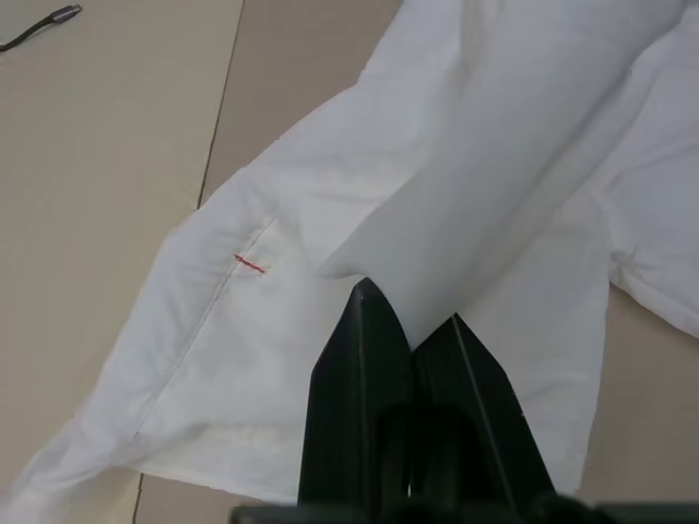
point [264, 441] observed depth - 156 millimetres
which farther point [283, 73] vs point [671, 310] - point [283, 73]
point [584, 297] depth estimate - 147 millimetres
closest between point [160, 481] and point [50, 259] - point [160, 481]
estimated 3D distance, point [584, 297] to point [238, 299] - 126 millimetres
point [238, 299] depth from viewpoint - 168 millimetres
